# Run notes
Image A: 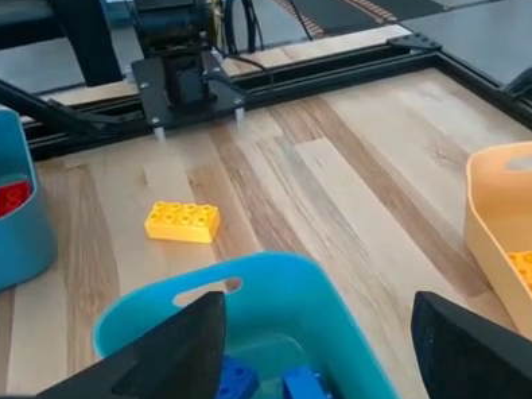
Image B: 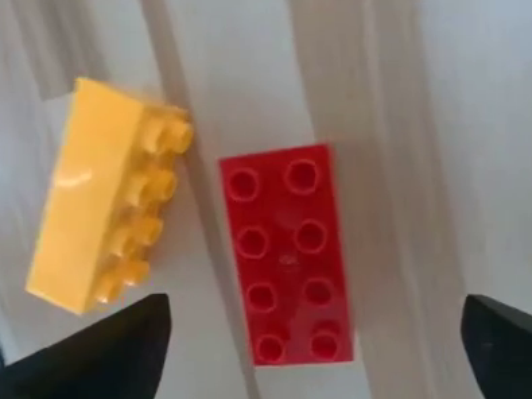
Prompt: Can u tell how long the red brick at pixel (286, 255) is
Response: 60 mm

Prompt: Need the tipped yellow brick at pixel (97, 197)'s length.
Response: 61 mm

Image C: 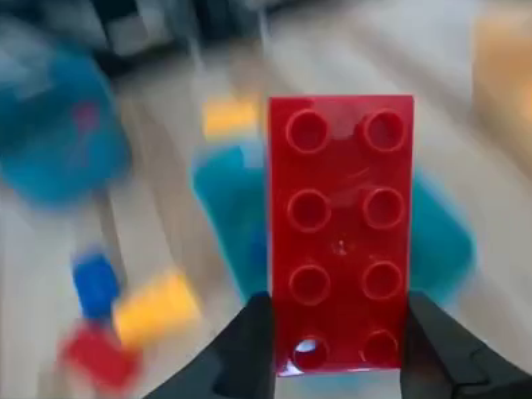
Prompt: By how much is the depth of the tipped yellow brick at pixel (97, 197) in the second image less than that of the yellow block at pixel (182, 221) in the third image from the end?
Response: 294 mm

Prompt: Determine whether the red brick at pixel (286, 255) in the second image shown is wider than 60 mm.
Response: no

